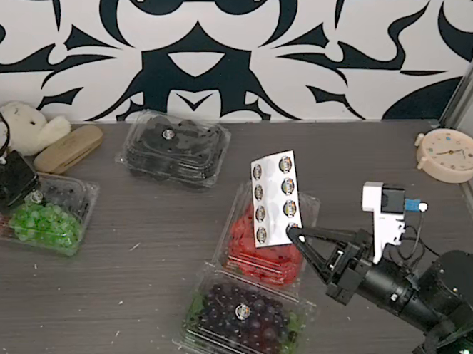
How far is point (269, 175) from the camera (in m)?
0.722
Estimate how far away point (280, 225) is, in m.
0.699
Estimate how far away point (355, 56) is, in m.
1.142
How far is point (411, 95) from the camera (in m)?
1.211
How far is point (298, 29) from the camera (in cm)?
109.4
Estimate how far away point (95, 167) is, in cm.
115.5
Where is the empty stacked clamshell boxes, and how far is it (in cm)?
(161, 142), 109.0 cm
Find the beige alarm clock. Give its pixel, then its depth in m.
(444, 155), 1.139 m
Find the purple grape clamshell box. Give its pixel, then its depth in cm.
(258, 332), 84.2 cm
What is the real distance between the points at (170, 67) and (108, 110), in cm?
18.8
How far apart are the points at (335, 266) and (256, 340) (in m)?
0.248
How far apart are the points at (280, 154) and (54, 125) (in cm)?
58.7
